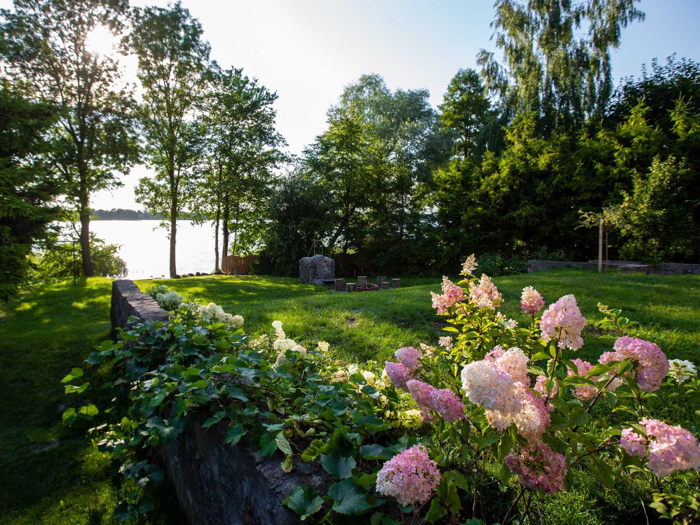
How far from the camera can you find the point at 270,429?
53.1 inches

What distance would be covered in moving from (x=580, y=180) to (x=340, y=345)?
34.4ft

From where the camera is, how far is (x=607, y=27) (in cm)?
1235

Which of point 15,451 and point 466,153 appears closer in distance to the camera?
point 15,451

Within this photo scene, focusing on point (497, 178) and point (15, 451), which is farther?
point (497, 178)

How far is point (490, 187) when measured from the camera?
12.9 m

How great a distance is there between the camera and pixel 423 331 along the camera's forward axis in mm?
4235

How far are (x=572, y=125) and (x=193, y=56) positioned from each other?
613 inches

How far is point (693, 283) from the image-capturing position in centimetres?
648

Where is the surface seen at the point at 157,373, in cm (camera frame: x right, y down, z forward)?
(-107, 62, 199)

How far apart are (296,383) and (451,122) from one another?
2083cm

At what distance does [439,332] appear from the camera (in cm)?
421

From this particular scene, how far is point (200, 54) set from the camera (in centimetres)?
1609

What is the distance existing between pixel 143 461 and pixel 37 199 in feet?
17.6

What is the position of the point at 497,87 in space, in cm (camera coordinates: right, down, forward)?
(656, -780, 1655)

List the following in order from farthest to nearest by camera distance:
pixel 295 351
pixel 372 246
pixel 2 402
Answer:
1. pixel 372 246
2. pixel 2 402
3. pixel 295 351

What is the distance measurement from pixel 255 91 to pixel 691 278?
18753 millimetres

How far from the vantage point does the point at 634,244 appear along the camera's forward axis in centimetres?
894

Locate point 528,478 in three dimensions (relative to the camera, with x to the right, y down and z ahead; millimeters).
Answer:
(476, 576, 994)

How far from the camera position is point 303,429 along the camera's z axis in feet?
5.27

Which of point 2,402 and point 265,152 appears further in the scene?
point 265,152

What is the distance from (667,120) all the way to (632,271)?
5944mm

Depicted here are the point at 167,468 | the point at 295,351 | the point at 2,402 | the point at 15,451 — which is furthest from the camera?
the point at 2,402
